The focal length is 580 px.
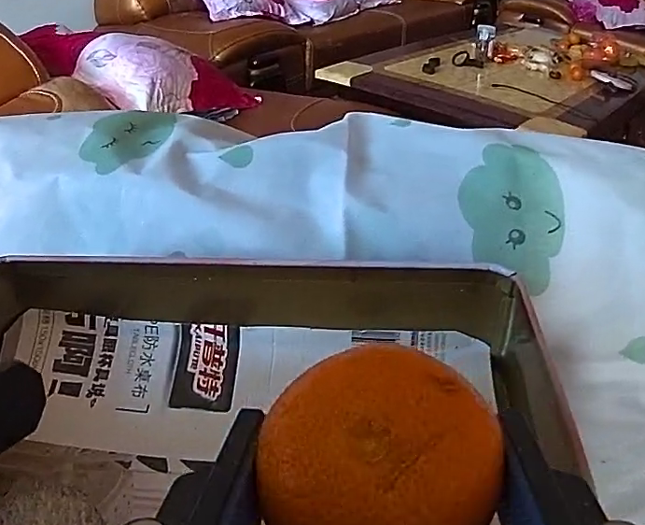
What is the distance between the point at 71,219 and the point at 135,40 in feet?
4.00

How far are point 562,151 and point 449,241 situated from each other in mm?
68

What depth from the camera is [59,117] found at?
266mm

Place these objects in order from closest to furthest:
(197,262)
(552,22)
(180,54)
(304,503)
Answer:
(304,503)
(197,262)
(180,54)
(552,22)

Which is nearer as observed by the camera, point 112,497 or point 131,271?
point 112,497

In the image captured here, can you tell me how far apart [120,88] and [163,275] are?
1137 mm

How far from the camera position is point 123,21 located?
219.5cm

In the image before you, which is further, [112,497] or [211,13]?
[211,13]

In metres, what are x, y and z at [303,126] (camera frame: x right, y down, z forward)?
(-0.048, -0.329, 1.369)

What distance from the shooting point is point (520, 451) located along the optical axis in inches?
3.60

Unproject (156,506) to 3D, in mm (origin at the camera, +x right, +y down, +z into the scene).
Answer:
(-52, 74, 160)

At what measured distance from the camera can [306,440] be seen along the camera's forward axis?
0.303 ft

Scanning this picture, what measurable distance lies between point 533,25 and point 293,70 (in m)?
1.44

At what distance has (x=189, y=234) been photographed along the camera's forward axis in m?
0.22

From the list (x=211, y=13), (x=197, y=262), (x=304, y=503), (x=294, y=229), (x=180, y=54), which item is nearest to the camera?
(x=304, y=503)

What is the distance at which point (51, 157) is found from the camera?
0.788 feet

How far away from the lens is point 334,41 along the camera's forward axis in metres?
2.23

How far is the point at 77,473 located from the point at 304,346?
0.09m

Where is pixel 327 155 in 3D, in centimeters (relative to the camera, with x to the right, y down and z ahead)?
(0.2, -4.3, 23.1)

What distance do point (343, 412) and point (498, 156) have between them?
0.533 feet

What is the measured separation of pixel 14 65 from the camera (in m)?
1.03

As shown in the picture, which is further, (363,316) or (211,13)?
(211,13)

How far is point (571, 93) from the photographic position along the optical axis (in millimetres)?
1481
